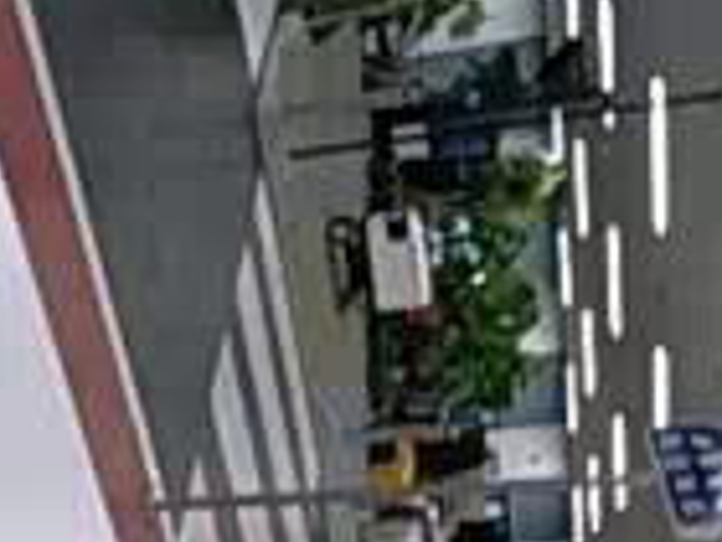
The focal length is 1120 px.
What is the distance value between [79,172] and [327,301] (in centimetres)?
523.6

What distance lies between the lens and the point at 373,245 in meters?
8.758

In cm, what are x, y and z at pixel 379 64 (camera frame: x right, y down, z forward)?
(9.6, -177.2, 1007.8)

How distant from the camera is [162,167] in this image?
4383 millimetres

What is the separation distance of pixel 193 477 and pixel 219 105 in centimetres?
210.6

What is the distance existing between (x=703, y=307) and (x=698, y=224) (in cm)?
55.4

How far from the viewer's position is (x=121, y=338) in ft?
11.817

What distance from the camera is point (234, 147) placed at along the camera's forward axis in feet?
19.449

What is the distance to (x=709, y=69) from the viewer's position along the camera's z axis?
760.5cm

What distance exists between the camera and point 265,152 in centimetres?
677.3

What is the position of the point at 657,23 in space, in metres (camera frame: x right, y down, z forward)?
(2.060, -1.783, 8.960)

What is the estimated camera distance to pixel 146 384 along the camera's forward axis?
3.816m

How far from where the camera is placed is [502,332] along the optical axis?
449.50 inches

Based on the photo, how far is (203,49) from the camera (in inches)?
217.10

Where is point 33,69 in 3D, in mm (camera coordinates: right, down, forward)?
(-905, -564, 3028)
